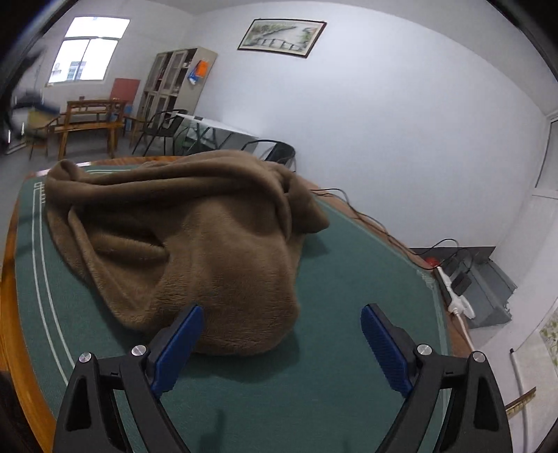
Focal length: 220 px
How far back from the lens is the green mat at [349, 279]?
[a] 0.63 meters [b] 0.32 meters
[b]
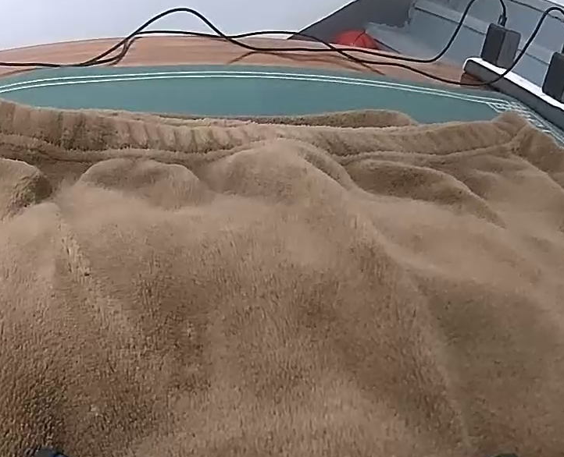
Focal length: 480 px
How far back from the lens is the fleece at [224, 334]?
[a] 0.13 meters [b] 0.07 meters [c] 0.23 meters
[a]
